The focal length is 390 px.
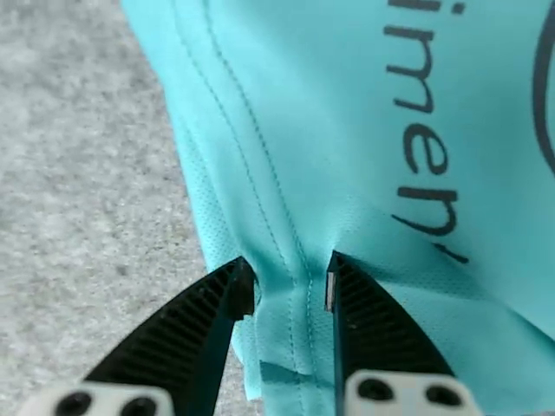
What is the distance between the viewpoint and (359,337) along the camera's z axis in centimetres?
9.1

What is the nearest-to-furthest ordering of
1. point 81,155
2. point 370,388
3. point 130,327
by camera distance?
point 370,388 < point 81,155 < point 130,327

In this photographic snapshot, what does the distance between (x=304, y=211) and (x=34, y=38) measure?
3.26 inches

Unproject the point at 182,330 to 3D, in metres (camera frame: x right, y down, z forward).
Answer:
(-0.020, 0.030, 0.094)

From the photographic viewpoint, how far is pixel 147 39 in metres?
0.10

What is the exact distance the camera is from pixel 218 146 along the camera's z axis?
0.11 meters

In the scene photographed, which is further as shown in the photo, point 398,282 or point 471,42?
point 398,282

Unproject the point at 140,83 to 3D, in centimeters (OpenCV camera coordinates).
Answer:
(-3.3, -3.1, 10.2)

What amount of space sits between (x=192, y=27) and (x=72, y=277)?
8.8 centimetres

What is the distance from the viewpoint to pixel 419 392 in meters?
0.07

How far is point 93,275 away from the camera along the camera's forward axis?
13.0cm

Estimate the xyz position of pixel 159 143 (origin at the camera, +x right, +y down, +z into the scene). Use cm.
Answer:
(-2.9, -1.7, 10.9)

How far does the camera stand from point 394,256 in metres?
0.12

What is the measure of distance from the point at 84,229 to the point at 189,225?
0.106 feet

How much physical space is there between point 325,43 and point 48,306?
0.400 ft

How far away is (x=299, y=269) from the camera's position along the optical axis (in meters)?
0.13

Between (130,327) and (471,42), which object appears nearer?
(471,42)

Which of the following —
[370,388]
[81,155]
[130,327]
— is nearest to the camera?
[370,388]

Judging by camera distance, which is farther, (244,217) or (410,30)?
(244,217)

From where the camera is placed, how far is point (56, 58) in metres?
0.10

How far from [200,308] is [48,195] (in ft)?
0.19

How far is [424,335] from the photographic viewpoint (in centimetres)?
9.1
